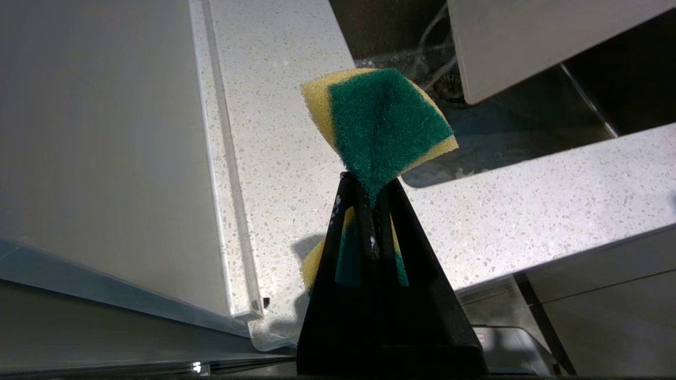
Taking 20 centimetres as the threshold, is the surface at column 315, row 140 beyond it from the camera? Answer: yep
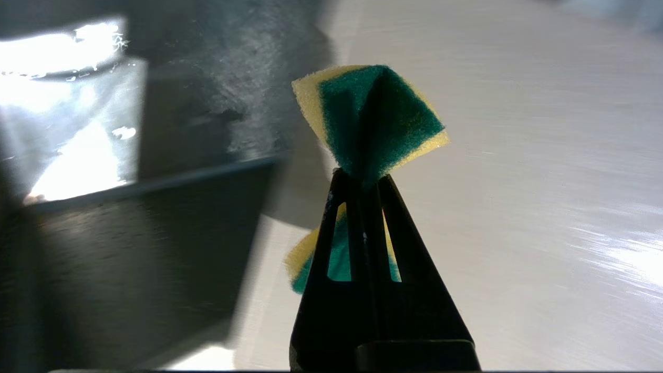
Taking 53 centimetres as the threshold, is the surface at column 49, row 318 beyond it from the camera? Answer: nope
